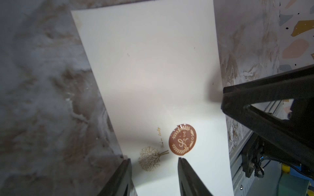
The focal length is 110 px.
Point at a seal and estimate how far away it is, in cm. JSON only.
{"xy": [182, 139], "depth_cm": 12.1}
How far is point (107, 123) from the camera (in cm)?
8.5
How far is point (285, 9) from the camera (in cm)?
39.1
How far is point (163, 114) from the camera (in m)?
0.106
